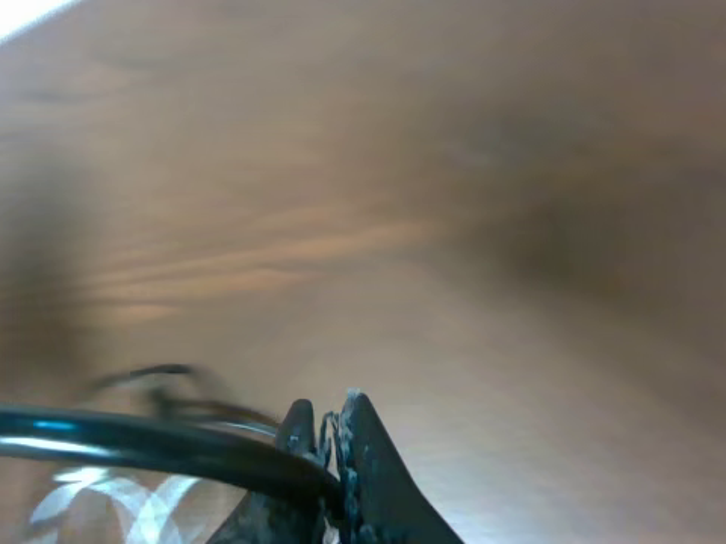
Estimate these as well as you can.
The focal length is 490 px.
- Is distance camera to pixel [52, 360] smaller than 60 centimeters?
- yep
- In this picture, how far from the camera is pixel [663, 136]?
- It's roughly 26.6 centimeters from the lens.
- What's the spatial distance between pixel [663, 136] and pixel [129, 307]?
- Straight line: 33.8 centimeters.
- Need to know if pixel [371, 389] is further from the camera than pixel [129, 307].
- nope
